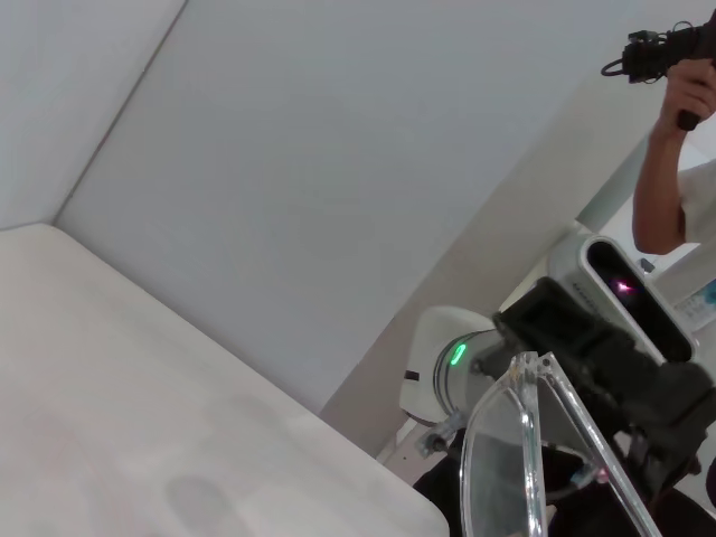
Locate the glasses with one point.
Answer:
(505, 459)

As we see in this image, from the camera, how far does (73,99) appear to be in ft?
2.208

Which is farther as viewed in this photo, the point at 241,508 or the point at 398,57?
the point at 398,57

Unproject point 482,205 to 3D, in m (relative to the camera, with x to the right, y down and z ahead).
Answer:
(0.146, -0.074, 0.755)

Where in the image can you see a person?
[671,169]

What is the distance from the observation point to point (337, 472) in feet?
2.409

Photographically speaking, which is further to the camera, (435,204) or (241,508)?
(435,204)

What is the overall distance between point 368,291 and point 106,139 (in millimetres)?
348

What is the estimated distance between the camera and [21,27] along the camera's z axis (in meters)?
0.530

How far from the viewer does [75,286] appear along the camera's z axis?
722 mm

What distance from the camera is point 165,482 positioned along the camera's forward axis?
1.818ft

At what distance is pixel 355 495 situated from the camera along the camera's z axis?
0.719 meters

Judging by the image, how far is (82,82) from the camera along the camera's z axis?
665 mm

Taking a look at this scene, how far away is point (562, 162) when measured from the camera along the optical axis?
1.686 metres

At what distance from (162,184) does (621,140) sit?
1.270m

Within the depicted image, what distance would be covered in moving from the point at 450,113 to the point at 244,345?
0.359 metres

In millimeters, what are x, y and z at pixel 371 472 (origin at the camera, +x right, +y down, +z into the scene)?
(24, 230, 782)

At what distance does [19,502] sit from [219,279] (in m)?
0.388

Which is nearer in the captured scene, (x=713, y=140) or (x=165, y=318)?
(x=165, y=318)
